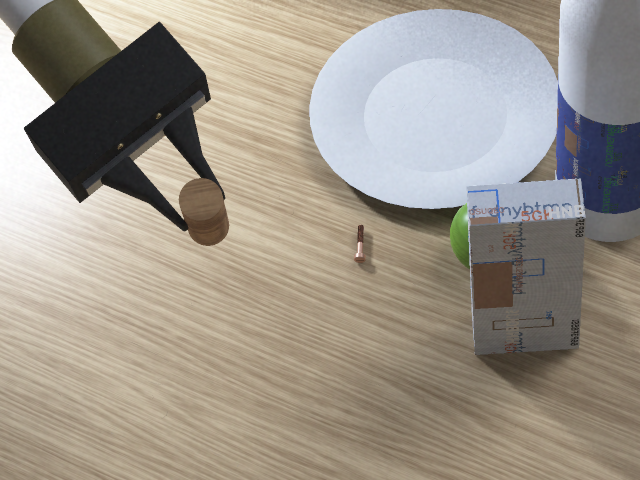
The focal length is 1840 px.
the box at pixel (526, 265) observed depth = 133 cm
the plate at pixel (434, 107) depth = 157 cm
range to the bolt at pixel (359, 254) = 148 cm
